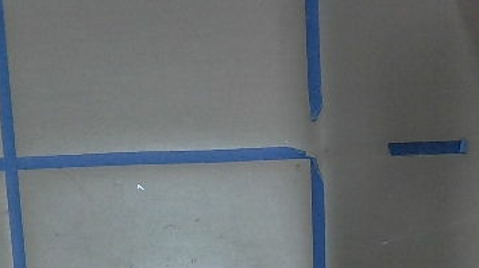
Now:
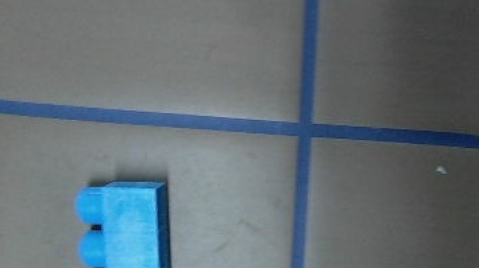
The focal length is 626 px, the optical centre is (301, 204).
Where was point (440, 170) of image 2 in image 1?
[139, 187]
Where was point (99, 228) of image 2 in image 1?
out of view
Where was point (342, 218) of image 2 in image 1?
[56, 242]
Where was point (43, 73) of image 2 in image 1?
out of view
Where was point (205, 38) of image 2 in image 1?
out of view
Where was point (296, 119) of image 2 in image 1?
[1, 155]
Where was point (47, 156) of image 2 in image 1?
out of view
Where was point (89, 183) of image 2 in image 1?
out of view
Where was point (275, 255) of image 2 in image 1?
out of view
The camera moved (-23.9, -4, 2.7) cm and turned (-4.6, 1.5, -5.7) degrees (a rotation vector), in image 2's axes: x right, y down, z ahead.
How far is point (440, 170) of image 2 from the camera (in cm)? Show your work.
Same point in image 1: (139, 187)
Lens distortion: small
Without the rotation = (139, 187) rotated by (4.6, -1.5, 5.7) degrees = (125, 119)
Parallax in x = 125 − 440 = -315 px
Pixels from centre = 125 − 301 = -176 px
Depth = (focal length × move right − pixels from centre × move ahead) ÷ parallax = (626 × (-23.9) − (-176) × 2.7) ÷ (-315) = (-14961.4 − (-475.2)) ÷ (-315) = -14486.2 ÷ (-315) = 46.0 cm
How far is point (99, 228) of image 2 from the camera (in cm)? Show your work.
Same point in image 1: out of view, so can't triangulate
Depth ≈ 46.1 cm
